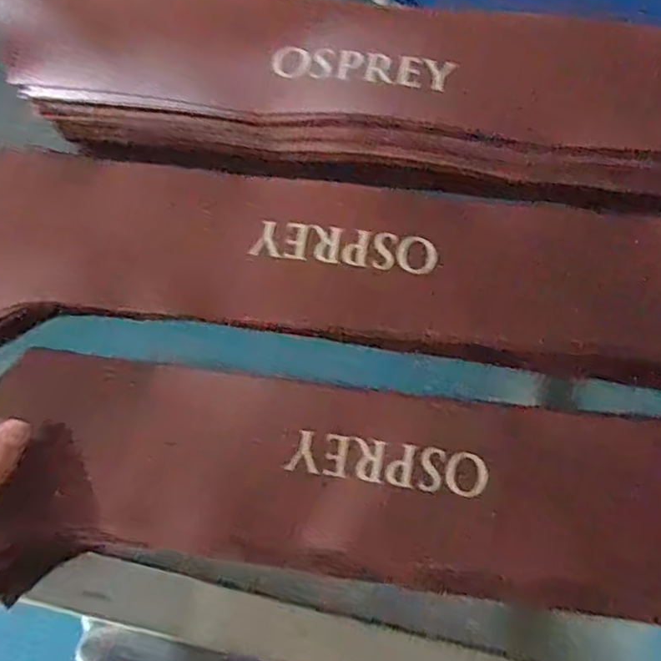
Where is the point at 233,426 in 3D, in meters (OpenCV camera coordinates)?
(-0.060, 0.059, 0.431)

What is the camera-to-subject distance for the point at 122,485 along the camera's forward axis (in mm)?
439

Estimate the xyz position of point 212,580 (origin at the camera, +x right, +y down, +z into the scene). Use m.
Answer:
(-0.072, 0.156, 0.445)

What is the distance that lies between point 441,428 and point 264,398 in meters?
0.12

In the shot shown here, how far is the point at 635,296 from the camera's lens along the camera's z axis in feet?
1.43

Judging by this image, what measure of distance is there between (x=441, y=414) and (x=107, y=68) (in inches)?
13.61

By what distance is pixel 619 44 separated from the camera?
1.280ft

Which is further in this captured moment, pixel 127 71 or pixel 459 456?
pixel 127 71

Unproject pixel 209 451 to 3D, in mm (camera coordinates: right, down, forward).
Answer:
(-75, 75, 435)

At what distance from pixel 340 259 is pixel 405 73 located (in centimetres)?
13.7

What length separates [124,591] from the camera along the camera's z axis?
1.506 feet

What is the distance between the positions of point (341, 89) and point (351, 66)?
0.04 metres

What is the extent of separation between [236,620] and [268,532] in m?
0.08

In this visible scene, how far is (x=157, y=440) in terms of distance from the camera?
43.7 cm

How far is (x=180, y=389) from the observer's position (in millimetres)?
431

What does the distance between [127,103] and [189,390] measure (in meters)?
0.20

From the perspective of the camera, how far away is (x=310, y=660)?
486 millimetres

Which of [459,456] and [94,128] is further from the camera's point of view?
[94,128]

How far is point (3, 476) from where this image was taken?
414mm

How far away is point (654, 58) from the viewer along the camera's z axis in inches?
15.06
